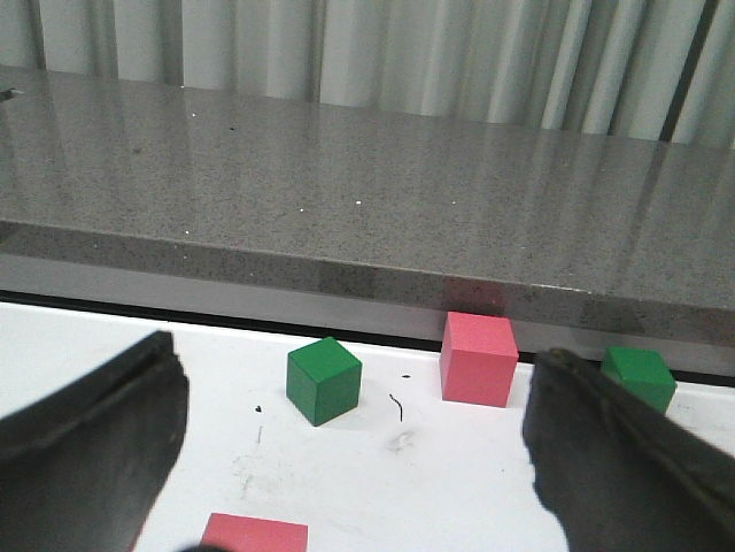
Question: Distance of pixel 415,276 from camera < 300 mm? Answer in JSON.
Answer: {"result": false}

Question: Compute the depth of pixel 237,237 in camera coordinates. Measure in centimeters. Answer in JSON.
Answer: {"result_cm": 58}

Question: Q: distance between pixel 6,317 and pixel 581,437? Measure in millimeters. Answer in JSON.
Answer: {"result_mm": 634}

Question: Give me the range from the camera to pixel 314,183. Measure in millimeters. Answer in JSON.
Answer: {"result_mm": 734}

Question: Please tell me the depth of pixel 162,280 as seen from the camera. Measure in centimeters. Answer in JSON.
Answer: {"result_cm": 58}

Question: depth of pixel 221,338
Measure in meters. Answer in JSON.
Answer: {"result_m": 0.58}

